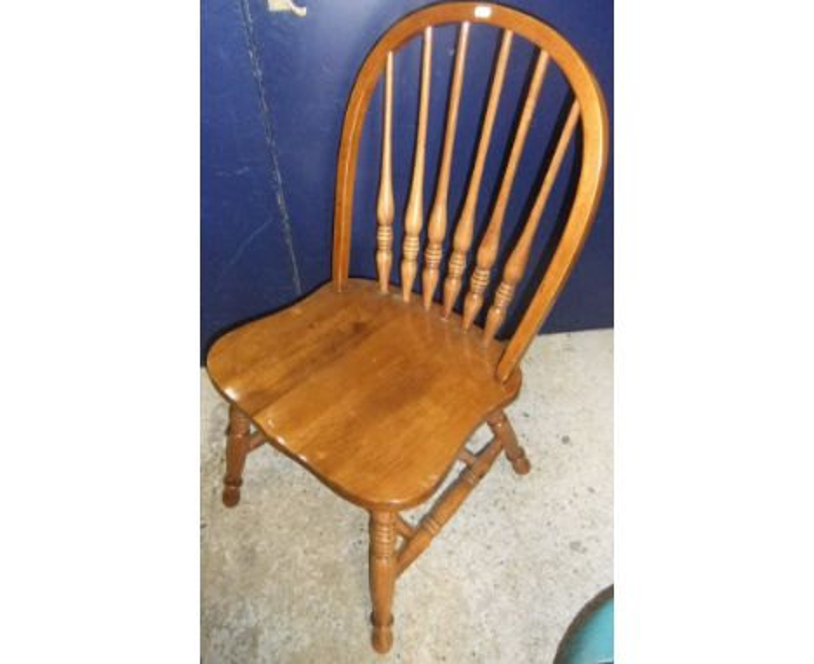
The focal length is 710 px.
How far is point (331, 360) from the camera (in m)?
1.279
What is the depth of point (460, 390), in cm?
123.5
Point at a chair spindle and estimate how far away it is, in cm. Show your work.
Position in the image: (475, 186)
Endpoints: (444, 315), (507, 30)
Apparent span = √((507 − 444)² + (315 − 30)²) = 292 px
Physical span ≈ 53.2 cm
Depth = focal length × physical span ÷ apparent span = 710 × 53.2 ÷ 292 = 129.4 cm
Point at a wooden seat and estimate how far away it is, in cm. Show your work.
Position in the image: (362, 391)
Endpoints: (209, 353), (501, 405)
Apparent span = √((501 − 209)² + (405 − 353)²) = 297 px
Physical span ≈ 51.9 cm
Depth = focal length × physical span ÷ apparent span = 710 × 51.9 ÷ 297 = 124.1 cm
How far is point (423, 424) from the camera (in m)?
1.176
